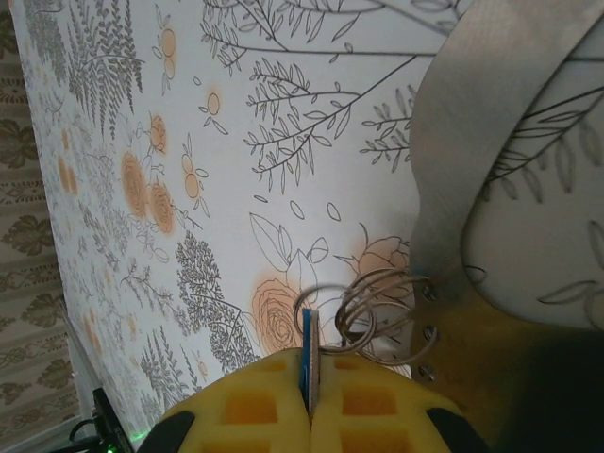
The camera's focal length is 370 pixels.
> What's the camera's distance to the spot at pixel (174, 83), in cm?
roughly 16.0 centimetres
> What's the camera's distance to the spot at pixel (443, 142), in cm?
roughly 7.7 centimetres
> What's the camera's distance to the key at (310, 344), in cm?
roughly 8.2 centimetres
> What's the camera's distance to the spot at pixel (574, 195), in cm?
roughly 6.2 centimetres
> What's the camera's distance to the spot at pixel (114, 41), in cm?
roughly 20.2 centimetres
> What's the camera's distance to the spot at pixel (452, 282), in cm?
roughly 8.1 centimetres
